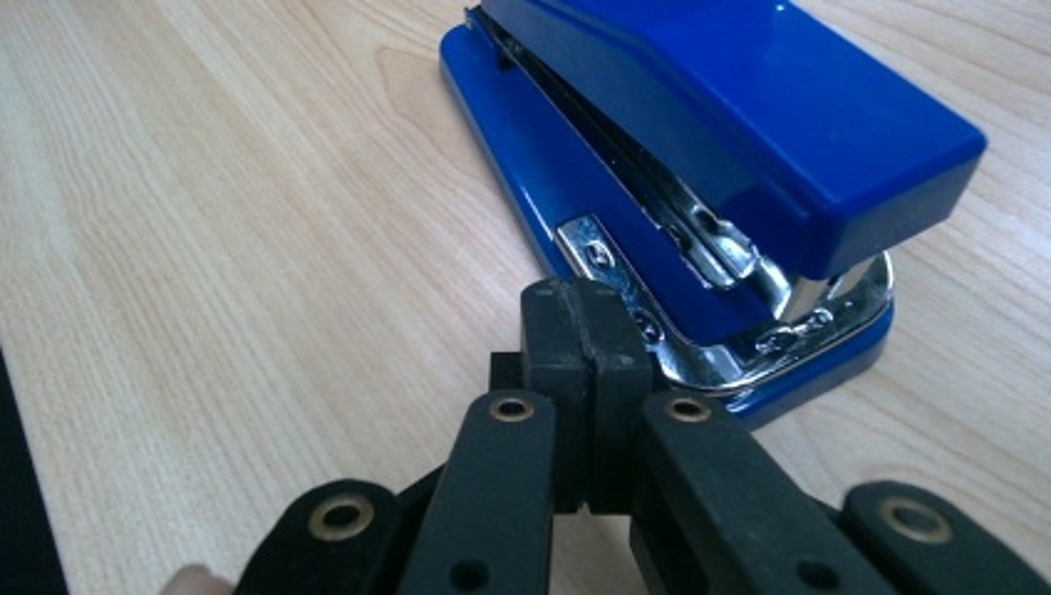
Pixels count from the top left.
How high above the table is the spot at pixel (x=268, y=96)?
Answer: 0.0 cm
